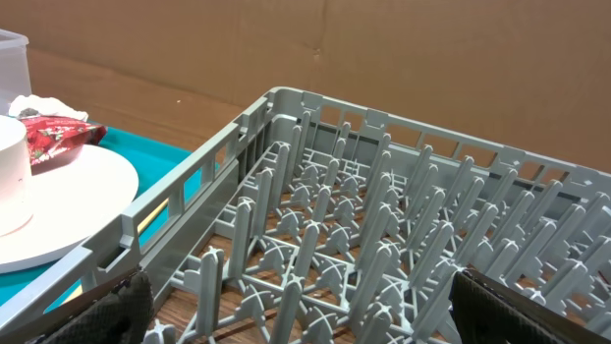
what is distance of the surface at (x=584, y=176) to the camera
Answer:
Seen from the camera, the surface at (x=584, y=176) lies at a depth of 419 millimetres.
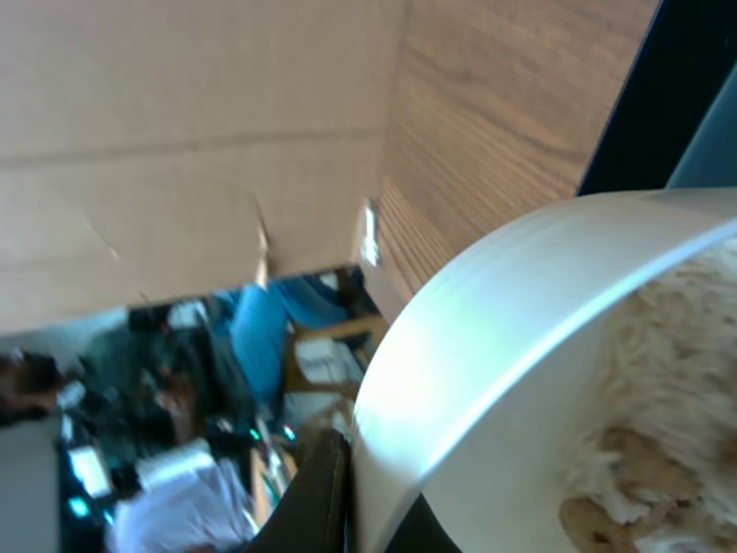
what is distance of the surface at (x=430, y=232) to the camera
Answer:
Seen from the camera, the surface at (x=430, y=232) lies at a depth of 411 millimetres.
